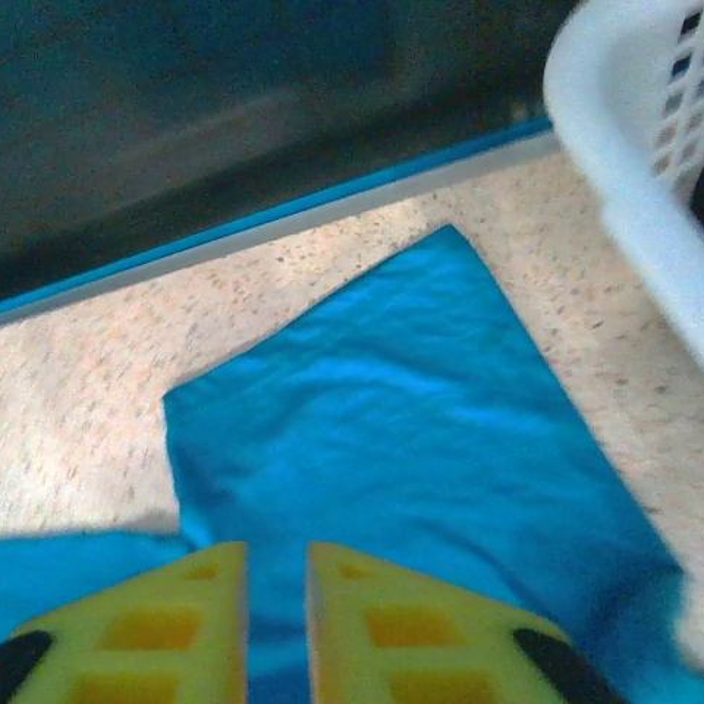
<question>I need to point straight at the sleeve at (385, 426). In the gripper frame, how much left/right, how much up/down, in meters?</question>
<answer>0.048 to the right; 0.065 down</answer>
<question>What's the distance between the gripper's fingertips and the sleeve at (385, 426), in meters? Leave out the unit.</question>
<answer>0.164</answer>
